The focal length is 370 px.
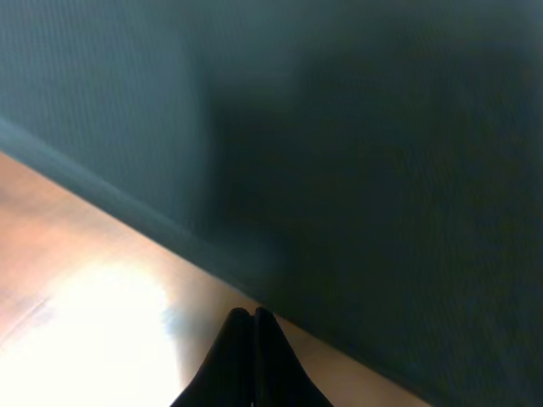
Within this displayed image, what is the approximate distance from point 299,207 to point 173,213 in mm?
48

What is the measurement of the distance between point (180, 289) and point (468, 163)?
12.5 cm

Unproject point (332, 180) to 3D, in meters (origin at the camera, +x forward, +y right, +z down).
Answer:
(0.146, 0.023, -0.009)

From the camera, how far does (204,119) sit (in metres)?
0.143

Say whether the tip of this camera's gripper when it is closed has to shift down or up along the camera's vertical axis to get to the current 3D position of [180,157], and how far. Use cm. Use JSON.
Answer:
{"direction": "up", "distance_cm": 5.2}

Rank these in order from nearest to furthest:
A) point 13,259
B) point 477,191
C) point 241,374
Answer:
point 241,374 < point 13,259 < point 477,191

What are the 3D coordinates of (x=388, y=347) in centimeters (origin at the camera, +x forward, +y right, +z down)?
(13.9, 4.3, 5.4)

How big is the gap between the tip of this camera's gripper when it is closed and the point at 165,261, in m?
0.055

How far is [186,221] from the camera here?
13.9cm

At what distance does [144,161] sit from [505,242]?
14.6 centimetres

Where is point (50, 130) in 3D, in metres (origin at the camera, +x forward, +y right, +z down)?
(0.137, -0.086, -0.028)

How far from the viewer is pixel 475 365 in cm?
14.2

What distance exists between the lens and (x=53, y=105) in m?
0.138

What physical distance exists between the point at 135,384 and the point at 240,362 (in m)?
0.082

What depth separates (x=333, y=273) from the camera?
141 millimetres

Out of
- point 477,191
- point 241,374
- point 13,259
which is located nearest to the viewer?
point 241,374

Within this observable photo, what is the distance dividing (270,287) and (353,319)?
0.033 m

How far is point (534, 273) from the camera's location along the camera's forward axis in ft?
0.496

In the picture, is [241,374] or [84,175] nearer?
[241,374]

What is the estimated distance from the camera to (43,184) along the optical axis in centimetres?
13.7

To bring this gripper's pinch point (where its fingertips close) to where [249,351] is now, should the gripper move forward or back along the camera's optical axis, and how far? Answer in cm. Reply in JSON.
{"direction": "back", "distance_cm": 2.2}

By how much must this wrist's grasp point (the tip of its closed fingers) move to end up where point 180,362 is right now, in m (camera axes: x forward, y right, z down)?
(0.037, -0.026, 0.024)

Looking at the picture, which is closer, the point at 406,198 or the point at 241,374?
the point at 241,374

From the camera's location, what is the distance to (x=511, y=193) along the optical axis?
0.155 metres

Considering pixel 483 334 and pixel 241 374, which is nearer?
pixel 241 374

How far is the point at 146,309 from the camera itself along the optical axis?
0.134m

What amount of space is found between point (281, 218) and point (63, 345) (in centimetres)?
9.2
